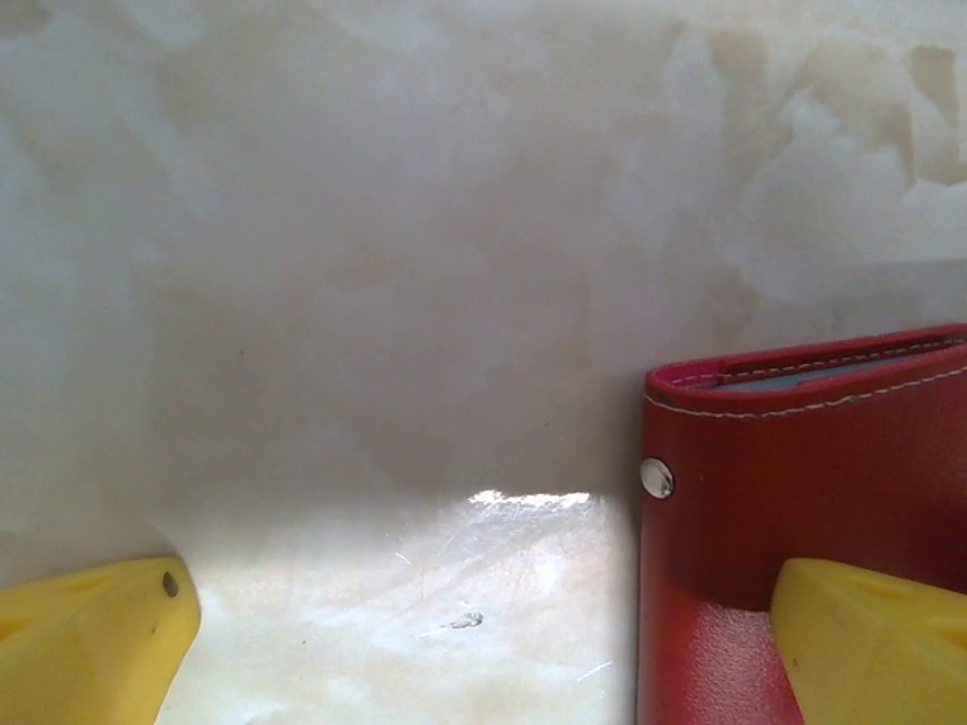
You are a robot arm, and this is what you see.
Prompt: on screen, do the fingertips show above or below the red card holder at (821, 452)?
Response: Below.

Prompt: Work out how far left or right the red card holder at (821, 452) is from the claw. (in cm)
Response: 5.2cm right.

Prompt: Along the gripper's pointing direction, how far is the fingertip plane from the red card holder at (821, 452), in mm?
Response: 6mm.

